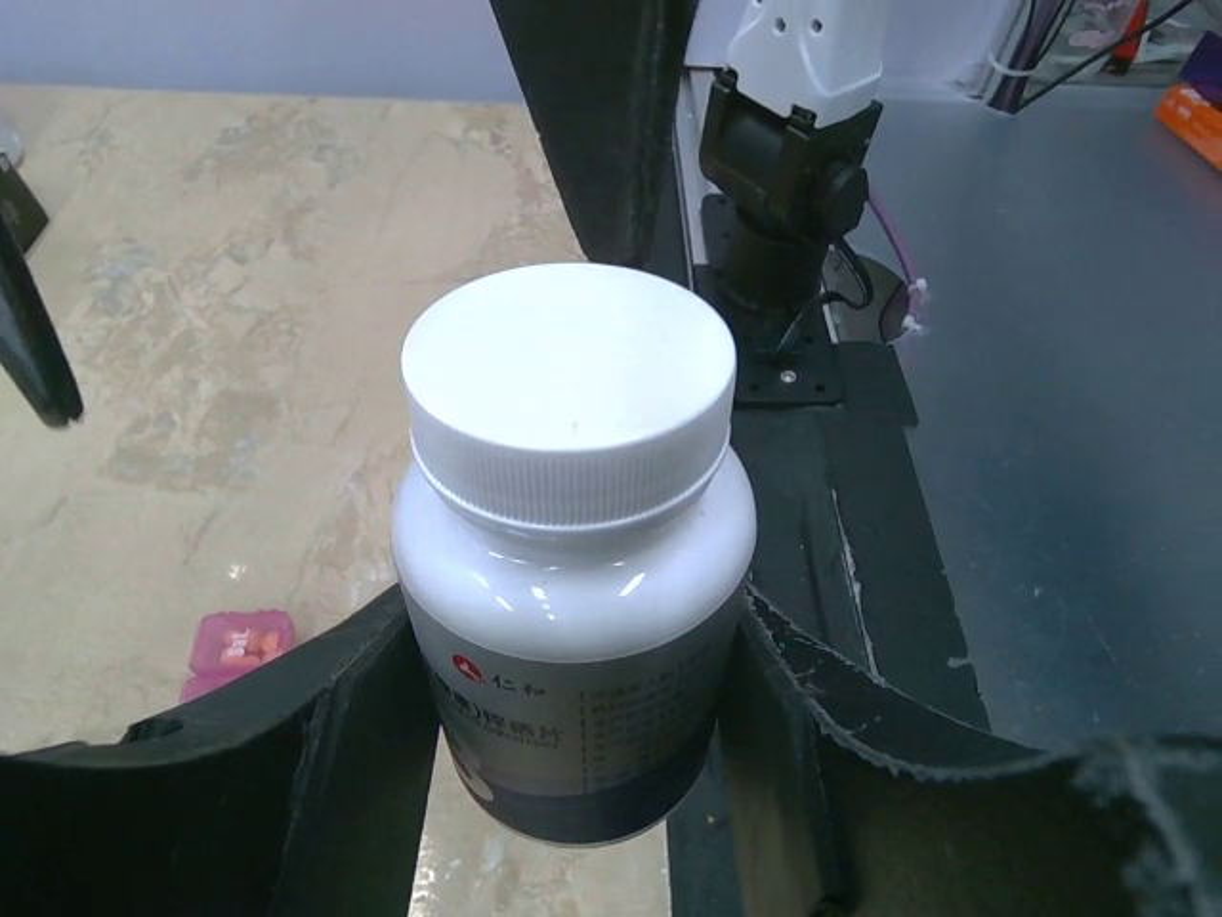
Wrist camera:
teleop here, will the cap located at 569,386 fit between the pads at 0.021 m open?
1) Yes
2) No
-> 2)
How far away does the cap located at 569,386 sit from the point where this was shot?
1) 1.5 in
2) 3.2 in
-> 2)
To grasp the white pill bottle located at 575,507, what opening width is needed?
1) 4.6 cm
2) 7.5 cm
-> 1)
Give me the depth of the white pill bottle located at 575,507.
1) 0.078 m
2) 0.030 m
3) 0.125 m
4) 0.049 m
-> 1)
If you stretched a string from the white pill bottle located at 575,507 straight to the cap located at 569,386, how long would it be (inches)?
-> 0.5 in
